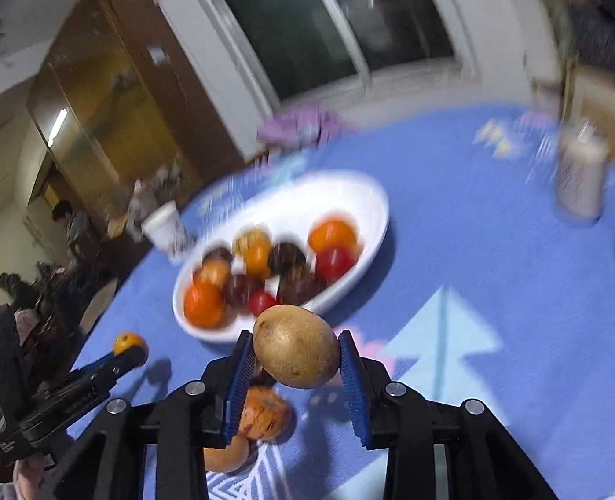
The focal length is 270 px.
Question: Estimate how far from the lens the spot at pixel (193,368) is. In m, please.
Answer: 0.228 metres from the camera.

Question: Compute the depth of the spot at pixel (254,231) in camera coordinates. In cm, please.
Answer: I'd estimate 29.5 centimetres.

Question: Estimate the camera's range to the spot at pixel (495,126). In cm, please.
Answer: 35.6 centimetres.

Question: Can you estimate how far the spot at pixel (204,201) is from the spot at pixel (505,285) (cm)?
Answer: It's about 63.7 centimetres.

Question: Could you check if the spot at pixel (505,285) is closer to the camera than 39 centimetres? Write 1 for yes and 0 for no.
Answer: 1

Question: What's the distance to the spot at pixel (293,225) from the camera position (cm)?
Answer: Somewhere near 34.6 centimetres.

